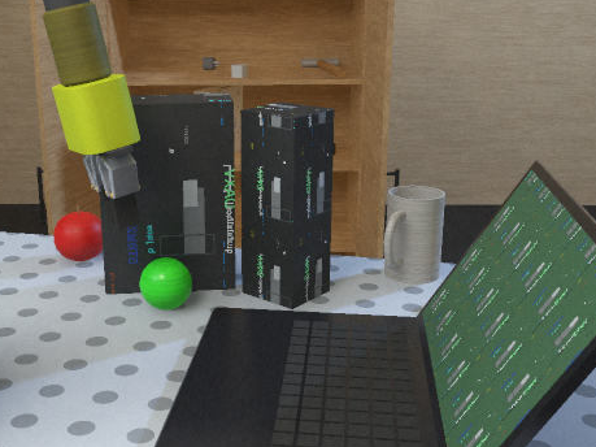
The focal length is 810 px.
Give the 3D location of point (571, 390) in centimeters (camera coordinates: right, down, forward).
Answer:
(16.5, 10.1, 50.6)

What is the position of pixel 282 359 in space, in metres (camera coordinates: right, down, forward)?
(-0.015, 0.124, 0.744)

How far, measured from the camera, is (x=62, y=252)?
3.255 feet

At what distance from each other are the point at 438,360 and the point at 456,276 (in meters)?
0.114

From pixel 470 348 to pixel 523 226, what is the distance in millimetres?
123

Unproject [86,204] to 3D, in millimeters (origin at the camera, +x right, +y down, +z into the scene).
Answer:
(-563, -50, 2111)

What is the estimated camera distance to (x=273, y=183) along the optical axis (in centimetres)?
85.6

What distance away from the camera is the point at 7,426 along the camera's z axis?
25.32 inches

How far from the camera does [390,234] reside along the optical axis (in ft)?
3.009

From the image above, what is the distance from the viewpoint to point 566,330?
0.540 metres

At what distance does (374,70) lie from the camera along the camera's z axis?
6.629ft

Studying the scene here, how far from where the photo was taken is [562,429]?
667 millimetres

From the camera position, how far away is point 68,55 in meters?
0.727

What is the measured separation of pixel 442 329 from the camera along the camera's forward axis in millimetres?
751

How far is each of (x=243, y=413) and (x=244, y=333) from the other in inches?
5.93
